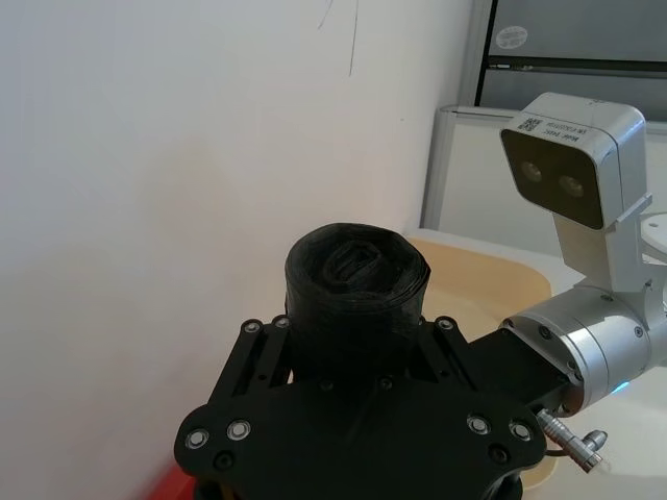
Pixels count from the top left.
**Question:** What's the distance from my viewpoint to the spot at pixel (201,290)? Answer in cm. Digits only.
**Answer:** 28.5

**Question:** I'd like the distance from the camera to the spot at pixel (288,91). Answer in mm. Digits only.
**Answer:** 324

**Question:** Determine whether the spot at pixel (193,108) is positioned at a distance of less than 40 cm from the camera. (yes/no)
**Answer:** yes

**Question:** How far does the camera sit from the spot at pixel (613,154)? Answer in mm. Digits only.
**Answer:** 129

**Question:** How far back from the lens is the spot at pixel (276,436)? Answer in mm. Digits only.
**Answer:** 108

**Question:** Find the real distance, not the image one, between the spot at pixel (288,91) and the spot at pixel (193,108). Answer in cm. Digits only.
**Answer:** 10.7

